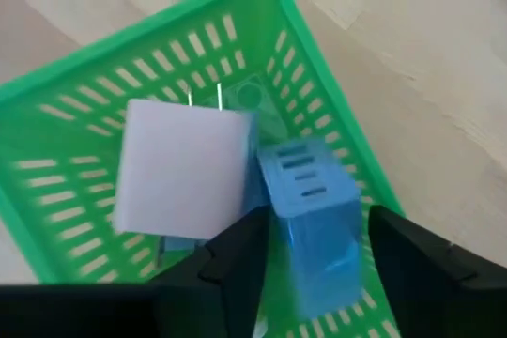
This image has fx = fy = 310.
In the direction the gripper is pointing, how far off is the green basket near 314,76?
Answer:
Around 1.6 centimetres
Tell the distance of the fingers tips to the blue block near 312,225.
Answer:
Around 1.7 centimetres
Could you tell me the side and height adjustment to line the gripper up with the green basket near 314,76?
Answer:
Left: 0.3 centimetres, up: 4.8 centimetres
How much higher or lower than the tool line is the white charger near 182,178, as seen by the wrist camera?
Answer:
Up: 1.7 centimetres
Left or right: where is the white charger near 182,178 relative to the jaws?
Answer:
Left
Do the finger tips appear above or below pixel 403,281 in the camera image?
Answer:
Above
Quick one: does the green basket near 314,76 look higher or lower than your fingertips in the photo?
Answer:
Higher
